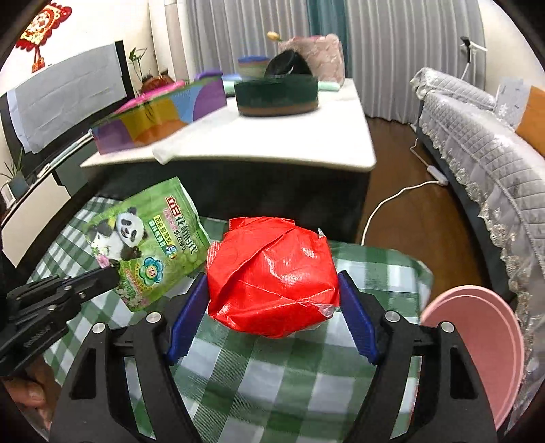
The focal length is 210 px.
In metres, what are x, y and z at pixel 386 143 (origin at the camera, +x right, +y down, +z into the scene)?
(0.770, -0.544, 1.188)

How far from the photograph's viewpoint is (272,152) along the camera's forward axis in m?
0.19

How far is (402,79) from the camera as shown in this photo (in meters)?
1.25

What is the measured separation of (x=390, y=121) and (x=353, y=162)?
1.96 m

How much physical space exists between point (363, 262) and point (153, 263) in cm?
21.3

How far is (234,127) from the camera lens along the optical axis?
27.0 cm

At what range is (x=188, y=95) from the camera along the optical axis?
303 millimetres

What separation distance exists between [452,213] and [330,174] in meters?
0.86

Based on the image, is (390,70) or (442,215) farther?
(390,70)

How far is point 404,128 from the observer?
141.8cm

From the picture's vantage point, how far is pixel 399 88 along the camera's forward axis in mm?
1326

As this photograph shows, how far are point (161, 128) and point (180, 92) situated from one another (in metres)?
0.08

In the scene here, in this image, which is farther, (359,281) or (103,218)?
(359,281)

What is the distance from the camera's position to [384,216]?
0.69 metres

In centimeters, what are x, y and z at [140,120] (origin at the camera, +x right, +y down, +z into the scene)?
(-20.3, -15.9, 24.7)

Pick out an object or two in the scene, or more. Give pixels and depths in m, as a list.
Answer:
- red bag (273, 276): 0.107 m

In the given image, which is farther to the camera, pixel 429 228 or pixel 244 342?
pixel 429 228

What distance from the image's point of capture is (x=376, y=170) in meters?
0.93
